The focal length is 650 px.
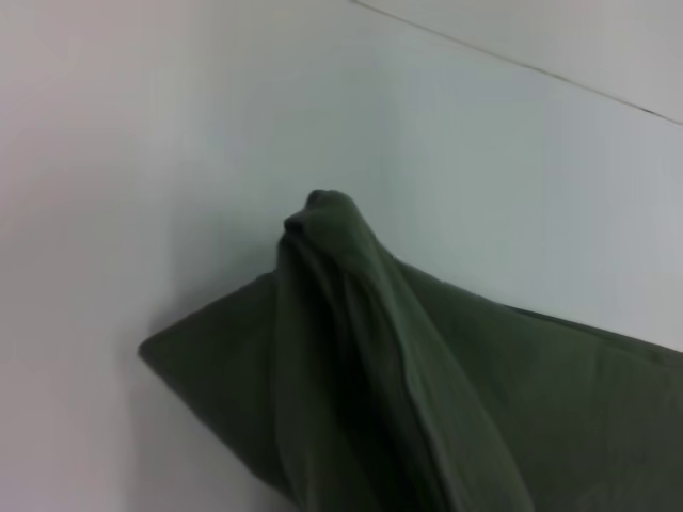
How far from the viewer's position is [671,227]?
48.6 centimetres

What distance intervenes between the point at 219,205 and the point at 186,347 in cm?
6.6

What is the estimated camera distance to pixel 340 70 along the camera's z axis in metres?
0.352

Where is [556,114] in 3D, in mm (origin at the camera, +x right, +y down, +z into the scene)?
(153, -101, 453)

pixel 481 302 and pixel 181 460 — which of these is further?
pixel 481 302

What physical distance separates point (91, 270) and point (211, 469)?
0.086 meters

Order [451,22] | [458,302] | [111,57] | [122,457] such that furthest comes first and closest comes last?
[451,22] → [458,302] → [111,57] → [122,457]

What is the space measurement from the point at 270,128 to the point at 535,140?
201mm

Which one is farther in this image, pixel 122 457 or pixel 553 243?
pixel 553 243

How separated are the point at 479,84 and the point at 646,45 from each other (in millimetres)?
245

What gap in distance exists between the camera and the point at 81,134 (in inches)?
10.17

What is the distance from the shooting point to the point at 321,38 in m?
0.352

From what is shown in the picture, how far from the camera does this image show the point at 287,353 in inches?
10.32

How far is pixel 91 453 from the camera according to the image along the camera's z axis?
0.222 metres

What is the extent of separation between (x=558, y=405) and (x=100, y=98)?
0.944 feet

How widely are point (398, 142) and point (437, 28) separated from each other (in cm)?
10.3

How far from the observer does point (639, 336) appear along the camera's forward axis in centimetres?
41.7

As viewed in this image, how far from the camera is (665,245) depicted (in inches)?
18.60

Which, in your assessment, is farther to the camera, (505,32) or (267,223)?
(505,32)

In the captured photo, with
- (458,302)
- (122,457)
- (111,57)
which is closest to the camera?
(122,457)

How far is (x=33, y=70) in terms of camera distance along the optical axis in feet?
0.842

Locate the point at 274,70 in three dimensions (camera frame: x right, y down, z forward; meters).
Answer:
(-0.030, -0.095, 0.326)

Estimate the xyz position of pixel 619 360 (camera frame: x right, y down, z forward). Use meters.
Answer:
(0.175, 0.062, 0.404)
